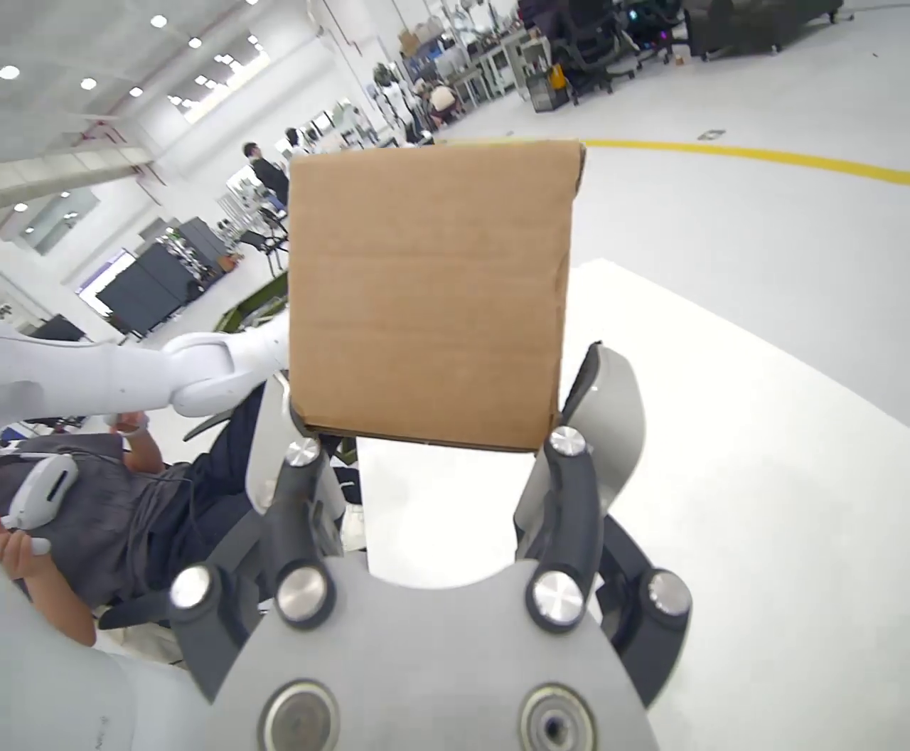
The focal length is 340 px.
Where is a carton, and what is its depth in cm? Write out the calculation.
Pixel: (427, 299)
Edges: (431, 444), (438, 146)
Apparent size = √((438 − 431)² + (444 − 146)²) = 298 px
True size ≈ 8.2 cm
Distance from the camera = focal length × true size ÷ apparent size = 340 × 8.2 ÷ 298 = 9.4 cm
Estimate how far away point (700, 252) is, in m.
1.36
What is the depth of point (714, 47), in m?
2.48
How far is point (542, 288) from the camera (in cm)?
8.8
